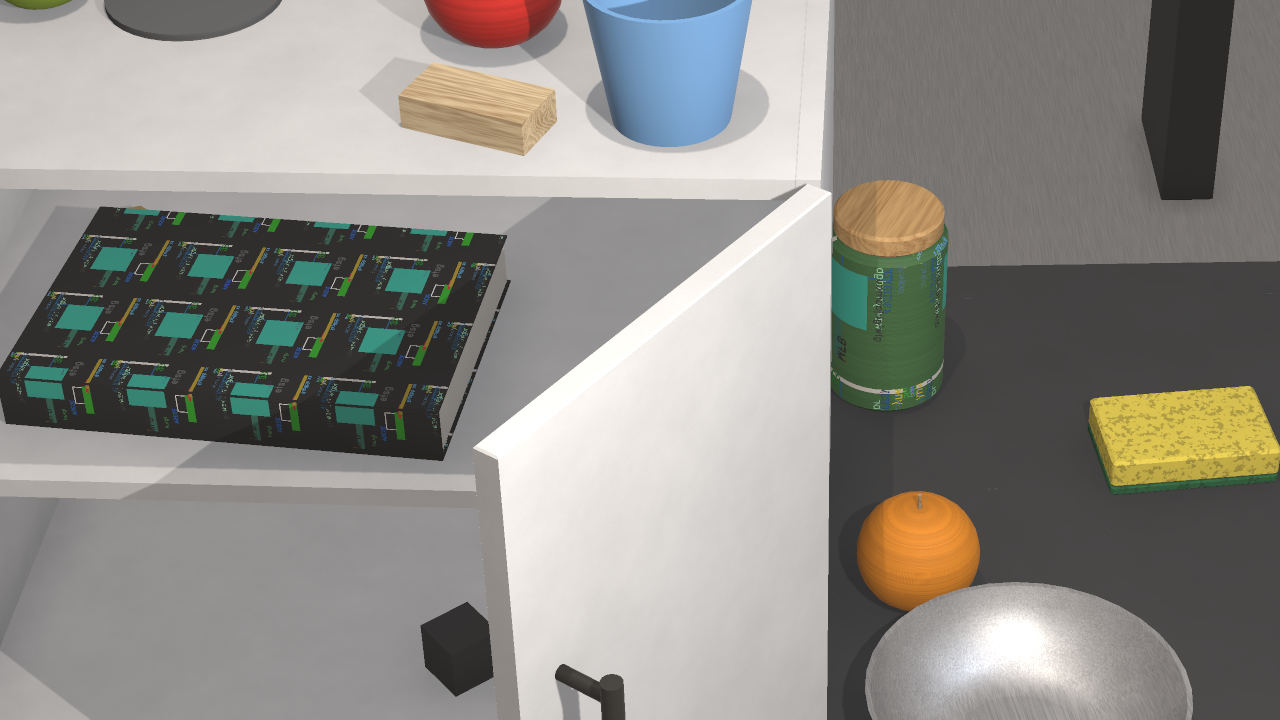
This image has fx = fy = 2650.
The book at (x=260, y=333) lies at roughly 145 centimetres from the camera.
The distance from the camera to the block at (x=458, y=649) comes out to 153 centimetres.
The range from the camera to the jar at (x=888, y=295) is 171 centimetres.
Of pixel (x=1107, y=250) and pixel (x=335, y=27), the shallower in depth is pixel (x=335, y=27).
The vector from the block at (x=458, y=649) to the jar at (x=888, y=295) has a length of 38 centimetres.
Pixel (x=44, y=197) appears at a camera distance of 163 centimetres.
